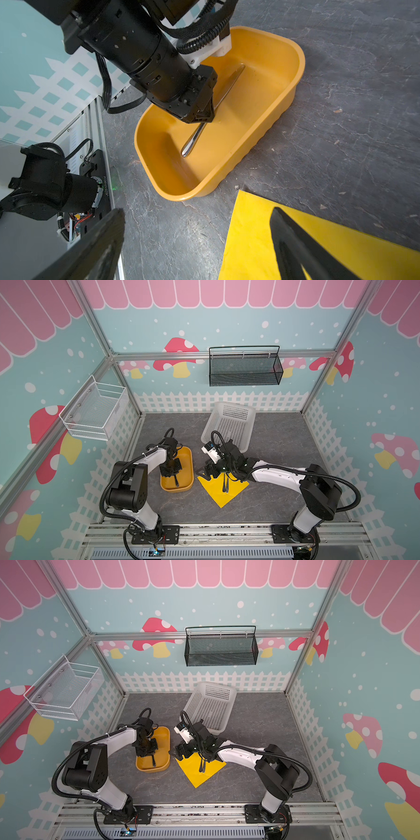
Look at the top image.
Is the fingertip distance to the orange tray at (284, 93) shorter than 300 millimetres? Yep.
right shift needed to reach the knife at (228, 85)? Yep.
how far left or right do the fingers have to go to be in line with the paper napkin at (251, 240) Right by 6.6 centimetres.
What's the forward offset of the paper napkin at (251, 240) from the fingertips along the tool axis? Roughly 5.5 centimetres.
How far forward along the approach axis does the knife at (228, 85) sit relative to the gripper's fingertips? Roughly 23.9 centimetres.
